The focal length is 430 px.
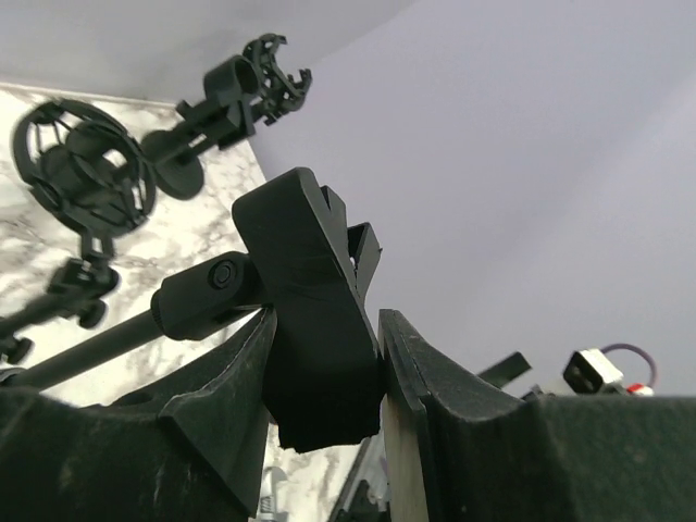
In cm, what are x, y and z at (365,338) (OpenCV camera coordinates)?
(0.4, 2.1, 12.2)

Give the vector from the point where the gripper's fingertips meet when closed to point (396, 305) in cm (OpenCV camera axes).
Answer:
(10.4, 6.4, 76.4)

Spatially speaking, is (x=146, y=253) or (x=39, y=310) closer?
(x=39, y=310)

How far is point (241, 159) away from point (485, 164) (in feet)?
1.518

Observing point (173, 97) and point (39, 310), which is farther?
point (173, 97)

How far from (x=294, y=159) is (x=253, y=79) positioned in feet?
1.513

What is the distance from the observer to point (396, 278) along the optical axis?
0.897m

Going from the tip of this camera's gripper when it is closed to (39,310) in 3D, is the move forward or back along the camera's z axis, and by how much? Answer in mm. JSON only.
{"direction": "forward", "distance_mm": 128}

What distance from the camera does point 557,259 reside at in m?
0.786

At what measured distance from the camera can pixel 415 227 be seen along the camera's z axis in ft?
2.809

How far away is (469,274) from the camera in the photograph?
2.778 ft

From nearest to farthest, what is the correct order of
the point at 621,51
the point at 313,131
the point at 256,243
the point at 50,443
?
the point at 50,443 < the point at 256,243 < the point at 621,51 < the point at 313,131

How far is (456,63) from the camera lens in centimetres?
75.4

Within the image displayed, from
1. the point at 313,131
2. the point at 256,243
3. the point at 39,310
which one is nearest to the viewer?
the point at 256,243

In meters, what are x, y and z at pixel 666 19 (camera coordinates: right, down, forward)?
(0.480, -0.376, 0.643)

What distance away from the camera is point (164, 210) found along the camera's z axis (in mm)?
599

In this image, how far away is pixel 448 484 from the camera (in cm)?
6.1

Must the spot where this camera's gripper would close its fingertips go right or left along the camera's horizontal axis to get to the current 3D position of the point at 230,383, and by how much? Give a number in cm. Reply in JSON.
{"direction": "left", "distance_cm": 1.8}

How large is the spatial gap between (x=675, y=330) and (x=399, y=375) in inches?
34.51

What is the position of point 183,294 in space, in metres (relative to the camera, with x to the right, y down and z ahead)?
(-0.064, 0.011, 0.161)

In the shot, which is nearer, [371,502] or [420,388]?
[420,388]

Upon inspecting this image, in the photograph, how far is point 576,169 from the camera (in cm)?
73.6

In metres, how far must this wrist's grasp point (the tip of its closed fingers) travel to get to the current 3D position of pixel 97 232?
0.203

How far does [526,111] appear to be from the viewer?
0.738 m

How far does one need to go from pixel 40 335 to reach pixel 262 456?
39.2 centimetres

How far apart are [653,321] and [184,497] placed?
90.3 cm

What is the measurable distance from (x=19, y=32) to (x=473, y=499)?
551 millimetres
